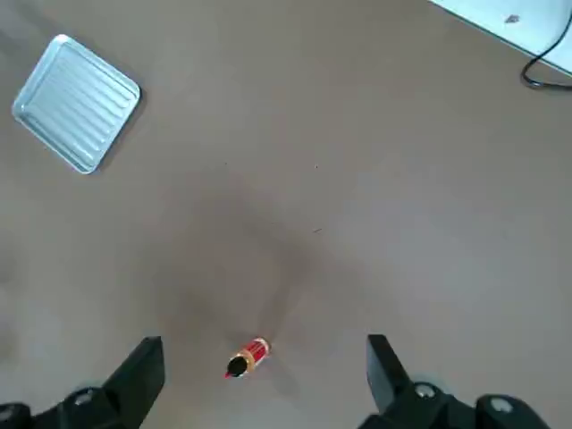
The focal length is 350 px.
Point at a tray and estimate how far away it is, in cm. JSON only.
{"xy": [76, 102], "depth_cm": 67.6}
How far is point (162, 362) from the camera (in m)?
0.141
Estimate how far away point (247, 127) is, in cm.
58.7
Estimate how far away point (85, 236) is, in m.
0.649
